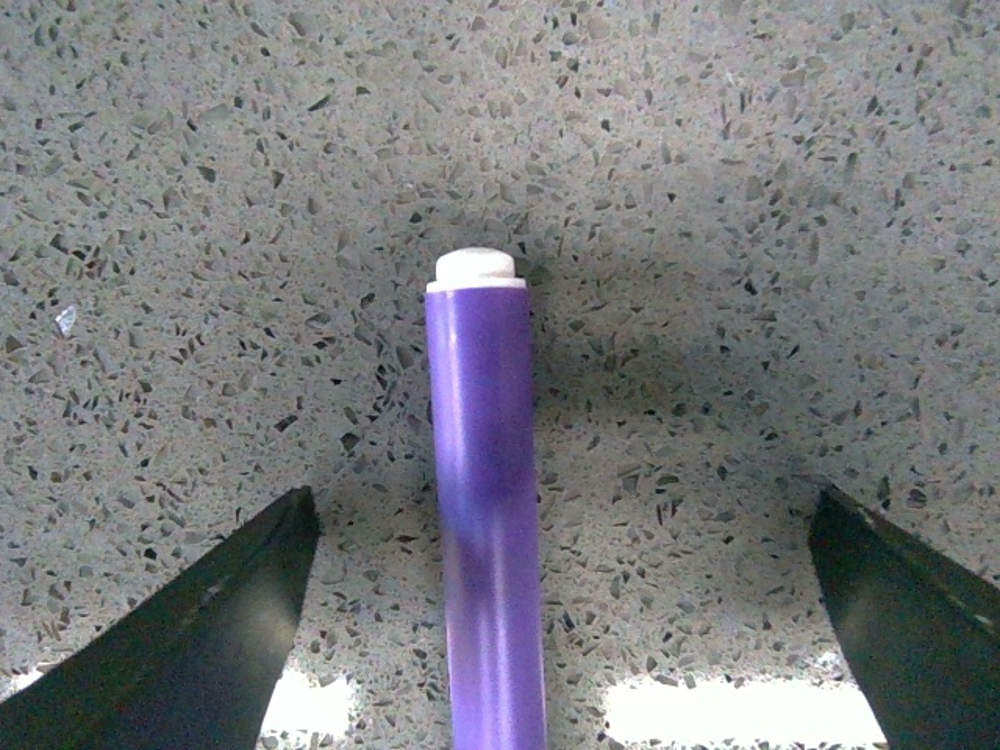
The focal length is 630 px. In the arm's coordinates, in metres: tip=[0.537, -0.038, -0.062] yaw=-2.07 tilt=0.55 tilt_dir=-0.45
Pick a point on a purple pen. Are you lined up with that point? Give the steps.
Purple pen: at (477, 300)
Where the gripper would land: (553, 513)
Offset right in the picture ≈ -0.013 m
Offset up in the picture ≈ 0.032 m
Picture right, in the arm's axes = (cos(yaw), sin(yaw)) = (cos(-2.07), sin(-2.07)) = (-0.479, -0.878)
Picture up, in the arm's axes = (-sin(yaw), cos(yaw)) = (0.878, -0.479)
Move = offset right · picture right + offset up · picture up = -0.013 · (-0.479, -0.878) + 0.032 · (0.878, -0.479) = (0.034, -0.004) m
Target = tip + move = (0.537, -0.038) + (0.034, -0.004) = (0.571, -0.042) m
Length of the move = √(0.034² + (-0.004)²) = 0.034 m
Lined up (within 0.02 m)? 0.034 ≥ 0.02, so no
